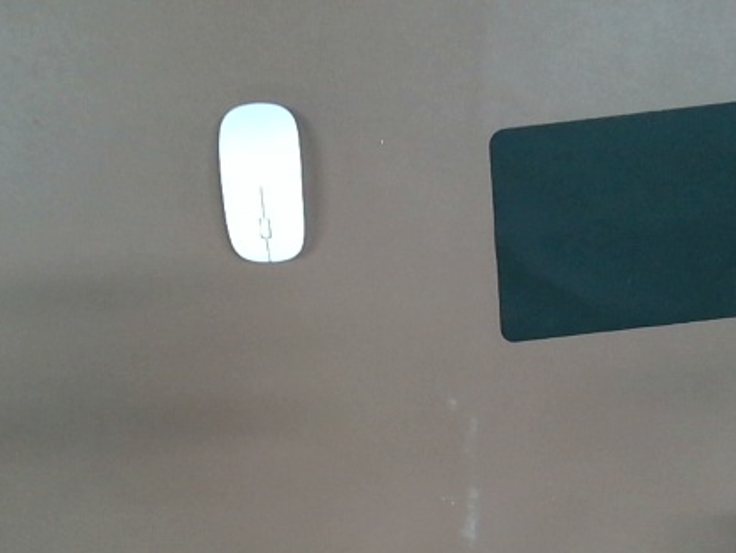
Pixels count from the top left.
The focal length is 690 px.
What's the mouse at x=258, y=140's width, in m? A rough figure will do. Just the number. 0.06
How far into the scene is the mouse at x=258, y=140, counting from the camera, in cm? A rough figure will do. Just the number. 49
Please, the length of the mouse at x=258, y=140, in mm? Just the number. 113
